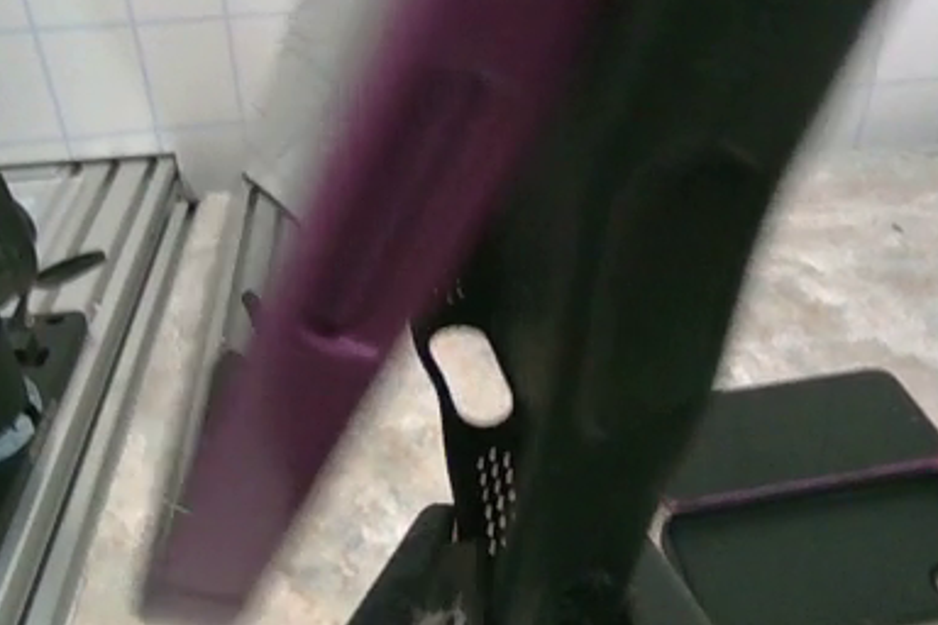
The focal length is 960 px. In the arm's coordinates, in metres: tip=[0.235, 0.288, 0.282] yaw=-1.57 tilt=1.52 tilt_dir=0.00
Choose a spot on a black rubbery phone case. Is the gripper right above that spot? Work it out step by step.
Black rubbery phone case: at (690, 152)
Going straight down, the gripper lands: below the picture
Error right in the picture: about 0.010 m
Error up in the picture: about -0.016 m (measured in the arm's xy plane; from this camera angle, the point appears above the landing spot)
Picture right, in the arm's axes = (cos(yaw), sin(yaw)) = (cos(-1.57), sin(-1.57)) = (0.001, -1.000)
Picture up, in the arm's axes = (-sin(yaw), cos(yaw)) = (1.000, 0.001)
Move = error right * picture right + error up * picture up = 0.010 * (0.001, -1.000) + (-0.016) * (1.000, 0.001) = (-0.016, -0.010) m
Target = tip + move = (0.235, 0.288) + (-0.016, -0.010) = (0.219, 0.278) m
Distance to move = sqrt((-0.016)^2 + (-0.010)^2) = 0.019 m
Lined up (within 0.02 m)? 0.019 < 0.02, so yes
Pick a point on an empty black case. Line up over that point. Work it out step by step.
Empty black case: at (853, 557)
Going straight down, the gripper lands: below the picture
Error right in the picture: about 0.144 m
Error up in the picture: about 0.223 m
Picture right, in the arm's axes = (cos(yaw), sin(yaw)) = (cos(-1.57), sin(-1.57)) = (0.001, -1.000)
Picture up, in the arm's axes = (-sin(yaw), cos(yaw)) = (1.000, 0.001)
Move = error right * picture right + error up * picture up = 0.144 * (0.001, -1.000) + 0.223 * (1.000, 0.001) = (0.223, -0.144) m
Target = tip + move = (0.235, 0.288) + (0.223, -0.144) = (0.458, 0.144) m
Distance to move = sqrt(0.223^2 + (-0.144)^2) = 0.265 m
Lined up before the move (within 0.02 m)? 0.265 >= 0.02, so no
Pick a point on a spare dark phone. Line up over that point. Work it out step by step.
Spare dark phone: at (817, 430)
Going straight down, the gripper lands: below the picture
Error right in the picture: about 0.146 m
Error up in the picture: about 0.296 m
Picture right, in the arm's axes = (cos(yaw), sin(yaw)) = (cos(-1.57), sin(-1.57)) = (0.001, -1.000)
Picture up, in the arm's axes = (-sin(yaw), cos(yaw)) = (1.000, 0.001)
Move = error right * picture right + error up * picture up = 0.146 * (0.001, -1.000) + 0.296 * (1.000, 0.001) = (0.296, -0.146) m
Target = tip + move = (0.235, 0.288) + (0.296, -0.146) = (0.531, 0.142) m
Distance to move = sqrt(0.296^2 + (-0.146)^2) = 0.330 m
Lined up before the move (within 0.02 m)? 0.330 >= 0.02, so no
